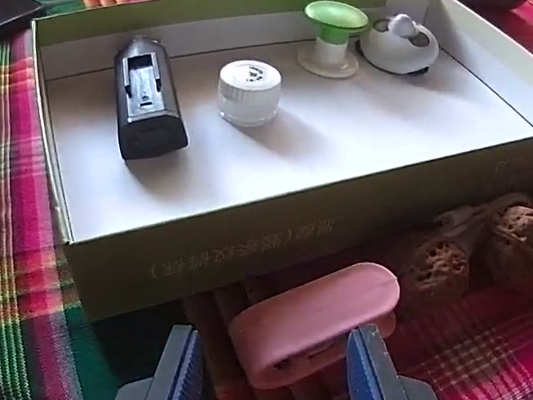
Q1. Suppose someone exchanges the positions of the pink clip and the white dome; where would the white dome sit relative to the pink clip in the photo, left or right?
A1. left

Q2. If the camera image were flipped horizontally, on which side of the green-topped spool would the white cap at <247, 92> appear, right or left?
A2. right

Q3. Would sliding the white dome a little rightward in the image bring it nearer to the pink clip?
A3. no

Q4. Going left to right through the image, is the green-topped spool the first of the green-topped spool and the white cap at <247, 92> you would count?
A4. no

